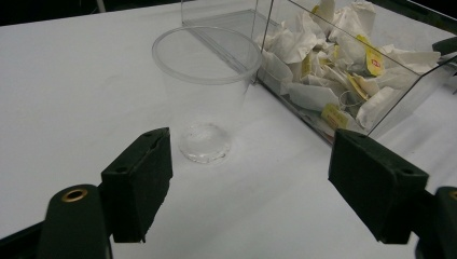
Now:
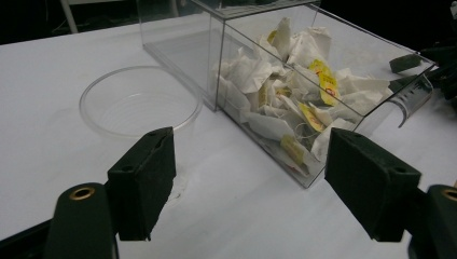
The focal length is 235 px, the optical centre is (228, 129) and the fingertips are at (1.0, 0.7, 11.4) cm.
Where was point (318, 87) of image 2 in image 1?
[365, 57]
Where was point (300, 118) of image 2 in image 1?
[344, 87]
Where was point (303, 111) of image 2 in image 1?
[349, 79]
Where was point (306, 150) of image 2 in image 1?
[351, 117]
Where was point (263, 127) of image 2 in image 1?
[305, 97]
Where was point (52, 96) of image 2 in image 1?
[101, 64]
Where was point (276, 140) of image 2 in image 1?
[317, 111]
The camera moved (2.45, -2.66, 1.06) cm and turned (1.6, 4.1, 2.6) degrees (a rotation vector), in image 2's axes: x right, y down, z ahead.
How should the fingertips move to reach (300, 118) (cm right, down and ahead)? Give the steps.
In image 1: (344, 87)
Lens distortion: small
Without the rotation = (344, 87) rotated by (-1.6, -4.1, -2.6) degrees = (322, 90)
Disparity in y = 90 - 118 = -28 px
Pixels from centre = 90 - 129 = -39 px
Depth = (focal length · move down - pixels from centre · move ahead) / disparity = (235 · (-2.66) - (-39) · 1.06) / (-28) = (-625.1 - (-41.34)) / (-28) = -583.76 / (-28) = 20.8 cm
Right of the camera = (x - centre x) · depth / focal length = (300 - 228) · 20.8 / 235 = 6.4 cm
Down from the camera = (y - centre y) · depth / focal length = (118 - 129) · 20.8 / 235 = -1.0 cm
From the fingertips = (right, down, depth) - fingertips = (6.4, -1.0, 20.8) - (1.0, 0.7, 11.4) = (5.4, -1.7, 9.4) cm
If I closed now, would that point be between the fingertips? no
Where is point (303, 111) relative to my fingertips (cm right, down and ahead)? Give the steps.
In image 1: (349, 79)
Lens distortion: small
Without the rotation = (349, 79) rotated by (-1.6, -4.1, -2.6) degrees = (326, 82)
Disparity in y = 82 - 111 = -29 px
Pixels from centre = 82 - 129 = -47 px
Depth = (focal length · move down - pixels from centre · move ahead) / disparity = (235 · (-2.66) - (-47) · 1.06) / (-29) = (-625.1 - (-49.82)) / (-29) = -575.28 / (-29) = 19.8 cm
Right of the camera = (x - centre x) · depth / focal length = (303 - 228) · 19.8 / 235 = 6.3 cm
Down from the camera = (y - centre y) · depth / focal length = (111 - 129) · 19.8 / 235 = -1.5 cm
From the fingertips = (right, down, depth) - fingertips = (6.3, -1.5, 19.8) - (1.0, 0.7, 11.4) = (5.3, -2.2, 8.4) cm
If I closed now, would that point be between the fingertips? no
